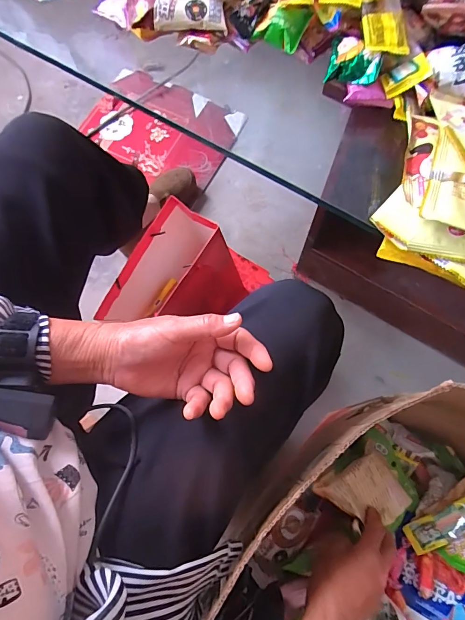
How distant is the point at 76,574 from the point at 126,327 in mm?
188

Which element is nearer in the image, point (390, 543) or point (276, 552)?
point (390, 543)

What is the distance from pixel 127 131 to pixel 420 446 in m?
0.989

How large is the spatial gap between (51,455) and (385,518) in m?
0.424

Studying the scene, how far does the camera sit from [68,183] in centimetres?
38.0

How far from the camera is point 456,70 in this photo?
0.343 m

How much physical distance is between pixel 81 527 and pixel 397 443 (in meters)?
0.440

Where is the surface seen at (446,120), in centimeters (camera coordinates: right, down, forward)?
(18.0, -15.8, 32.4)

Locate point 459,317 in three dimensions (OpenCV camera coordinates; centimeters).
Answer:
(40.2, 1.4, 66.4)

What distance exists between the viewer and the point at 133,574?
0.922 ft

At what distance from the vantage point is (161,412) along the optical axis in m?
0.347

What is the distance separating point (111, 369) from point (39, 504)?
0.360ft

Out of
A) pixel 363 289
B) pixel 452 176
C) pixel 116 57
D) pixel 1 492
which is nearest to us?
pixel 1 492

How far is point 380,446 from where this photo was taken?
20.89 inches

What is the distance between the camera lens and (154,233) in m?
0.488

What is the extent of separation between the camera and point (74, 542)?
27.0cm

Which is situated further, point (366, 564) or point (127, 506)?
point (366, 564)

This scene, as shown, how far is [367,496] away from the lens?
47.2cm

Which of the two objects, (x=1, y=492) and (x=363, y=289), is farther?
(x=363, y=289)

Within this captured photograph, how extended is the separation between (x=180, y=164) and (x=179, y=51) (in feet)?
0.949

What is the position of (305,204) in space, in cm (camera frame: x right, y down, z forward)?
(16.6, -23.9, 87.0)

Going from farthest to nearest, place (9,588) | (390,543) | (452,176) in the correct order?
(390,543) → (452,176) → (9,588)

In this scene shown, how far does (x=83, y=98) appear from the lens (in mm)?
1116
